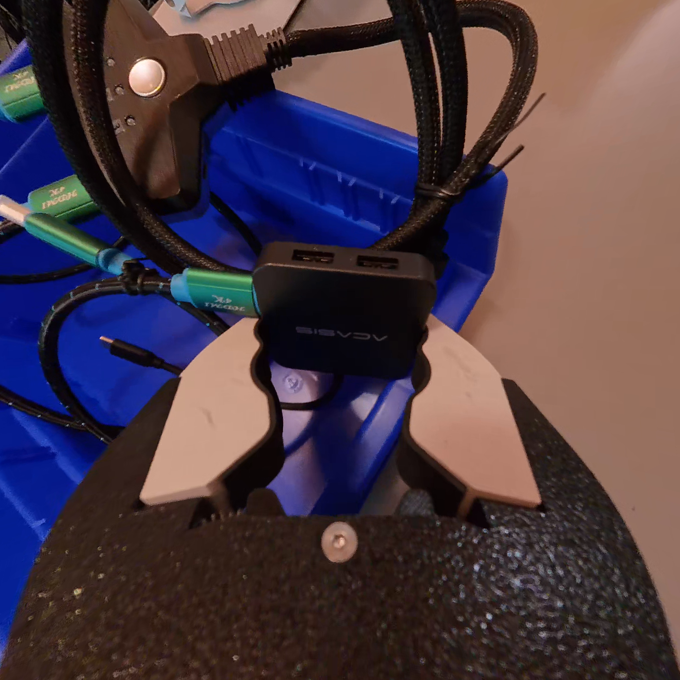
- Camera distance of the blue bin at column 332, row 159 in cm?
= 13.6
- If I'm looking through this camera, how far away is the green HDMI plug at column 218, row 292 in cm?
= 10.6
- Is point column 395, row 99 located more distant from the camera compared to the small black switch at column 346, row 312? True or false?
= true
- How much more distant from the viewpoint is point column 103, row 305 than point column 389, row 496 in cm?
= 7.1
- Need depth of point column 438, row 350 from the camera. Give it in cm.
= 10.0
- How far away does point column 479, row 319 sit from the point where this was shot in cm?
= 18.9
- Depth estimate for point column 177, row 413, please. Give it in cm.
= 7.7
